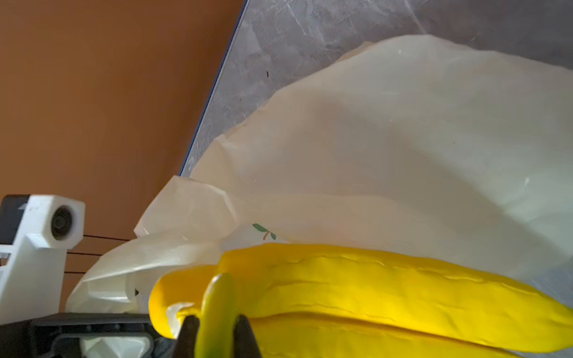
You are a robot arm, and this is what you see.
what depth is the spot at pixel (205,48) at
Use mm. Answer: 621
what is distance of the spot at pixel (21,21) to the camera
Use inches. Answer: 15
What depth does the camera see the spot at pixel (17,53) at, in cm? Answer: 38
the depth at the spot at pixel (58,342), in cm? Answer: 15
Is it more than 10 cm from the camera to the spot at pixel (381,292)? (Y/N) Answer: Y
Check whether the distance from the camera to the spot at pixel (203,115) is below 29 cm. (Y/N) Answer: N
